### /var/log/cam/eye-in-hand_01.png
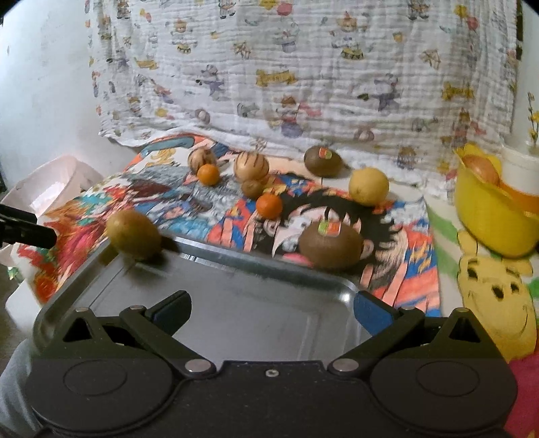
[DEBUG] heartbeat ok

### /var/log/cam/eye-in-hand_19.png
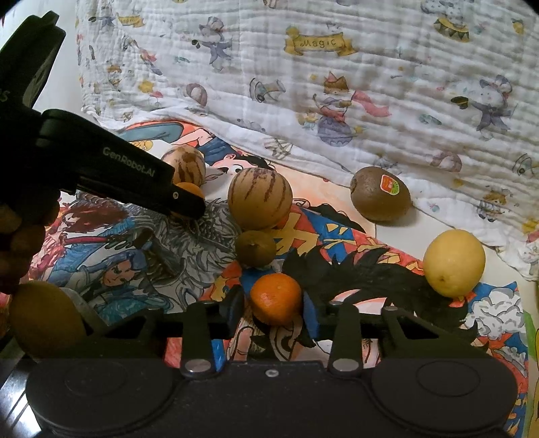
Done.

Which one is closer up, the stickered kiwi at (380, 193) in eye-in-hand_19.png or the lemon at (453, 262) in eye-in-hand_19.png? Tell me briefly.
The lemon is closest.
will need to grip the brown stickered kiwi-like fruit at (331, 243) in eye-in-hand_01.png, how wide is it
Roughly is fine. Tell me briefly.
I'd put it at 6 centimetres.
